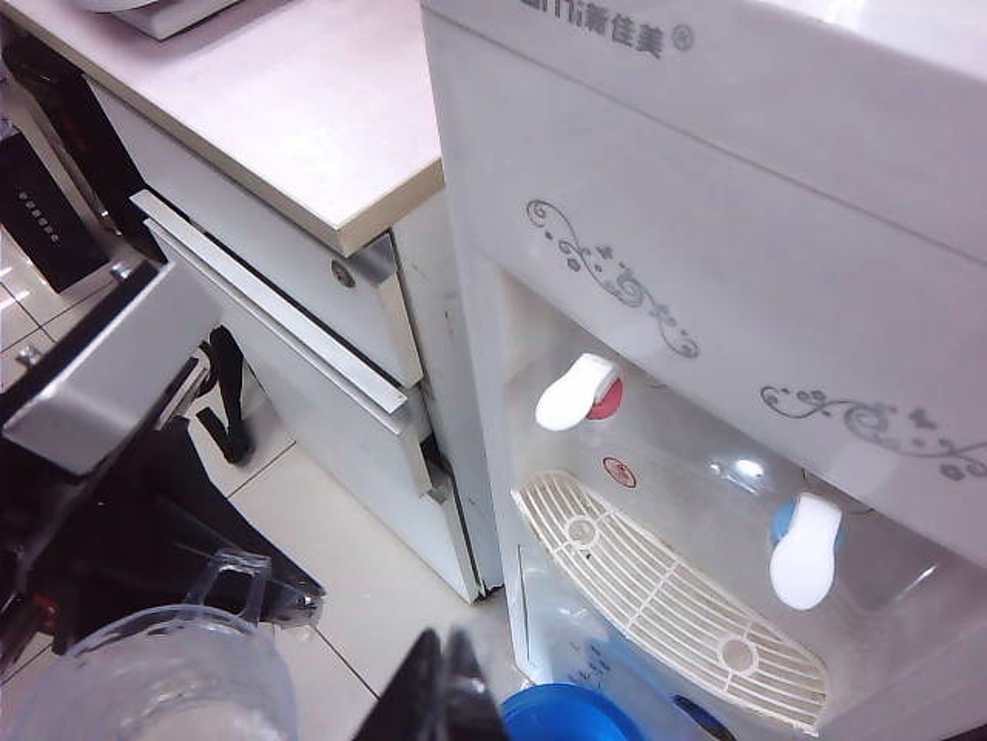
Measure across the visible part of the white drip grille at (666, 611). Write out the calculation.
Actual size ≈ 6.2 cm
Endpoints: (640, 646), (698, 570)
Apparent size = √((698 - 640)² + (646 - 570)²) = 96 px
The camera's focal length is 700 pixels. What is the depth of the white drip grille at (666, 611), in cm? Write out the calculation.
Distance = focal length × actual size / apparent size = 700 × 6.2 / 96 = 45.2 cm
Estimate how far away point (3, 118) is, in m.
1.359
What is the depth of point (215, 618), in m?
0.223
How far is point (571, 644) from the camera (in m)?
0.689
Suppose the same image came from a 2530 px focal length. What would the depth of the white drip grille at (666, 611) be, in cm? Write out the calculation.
Distance = focal length × actual size / apparent size = 2530 × 6.2 / 96 = 163.4 cm
